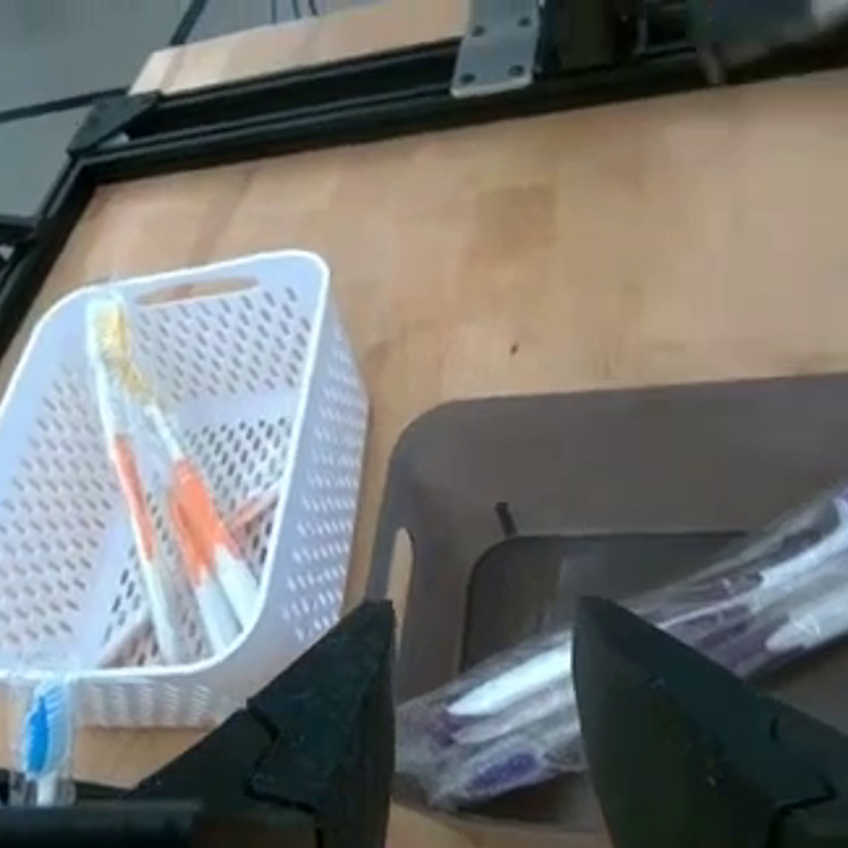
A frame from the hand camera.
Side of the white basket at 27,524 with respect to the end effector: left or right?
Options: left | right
left
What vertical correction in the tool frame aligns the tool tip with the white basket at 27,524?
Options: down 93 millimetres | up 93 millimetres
down 93 millimetres
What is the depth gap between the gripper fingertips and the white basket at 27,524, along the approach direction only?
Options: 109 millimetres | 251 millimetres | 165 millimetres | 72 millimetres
251 millimetres
